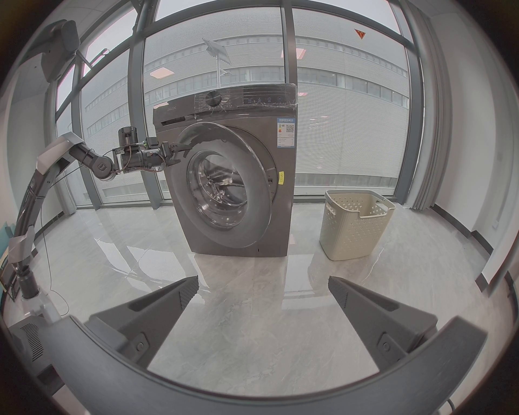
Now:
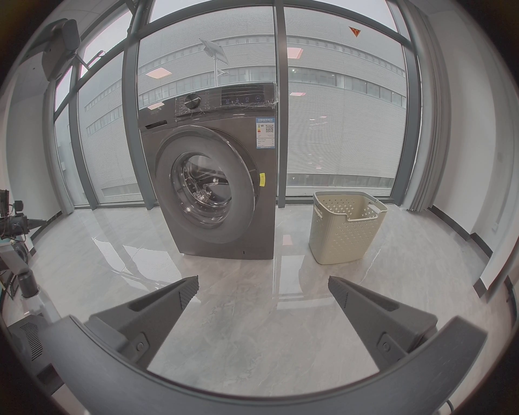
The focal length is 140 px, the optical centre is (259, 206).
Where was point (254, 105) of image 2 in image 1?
[276, 106]
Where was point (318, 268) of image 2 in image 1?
[330, 265]
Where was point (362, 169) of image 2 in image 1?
[367, 168]
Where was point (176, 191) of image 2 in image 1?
[192, 189]
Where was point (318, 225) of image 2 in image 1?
[330, 222]
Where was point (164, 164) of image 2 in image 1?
[181, 161]
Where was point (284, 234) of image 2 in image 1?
[291, 233]
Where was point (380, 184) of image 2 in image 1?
[381, 184]
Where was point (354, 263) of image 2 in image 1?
[363, 258]
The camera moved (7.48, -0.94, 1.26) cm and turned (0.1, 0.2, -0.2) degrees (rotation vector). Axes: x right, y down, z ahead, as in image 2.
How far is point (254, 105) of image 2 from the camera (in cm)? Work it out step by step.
Same point in image 1: (276, 106)
Lens distortion: too large to triangulate
Depth ≈ 40.7 cm
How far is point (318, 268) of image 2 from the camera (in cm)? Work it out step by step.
Same point in image 1: (330, 265)
Lens distortion: too large to triangulate
Depth ≈ 70.3 cm
